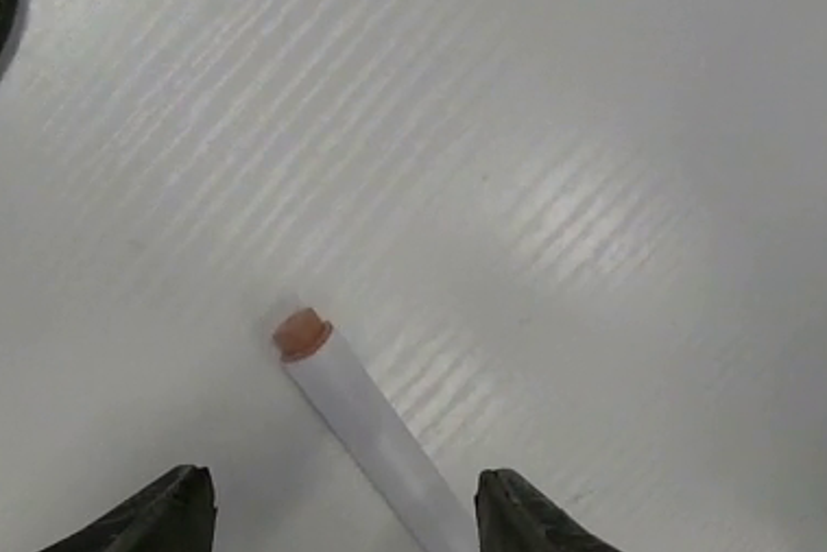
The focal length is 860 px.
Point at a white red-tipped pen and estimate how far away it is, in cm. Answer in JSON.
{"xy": [374, 433], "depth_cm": 19.3}
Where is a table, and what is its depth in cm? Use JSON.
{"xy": [718, 116], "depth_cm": 19.7}
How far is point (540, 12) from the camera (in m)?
0.182
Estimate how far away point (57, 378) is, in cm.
17.4
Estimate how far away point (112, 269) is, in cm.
17.2
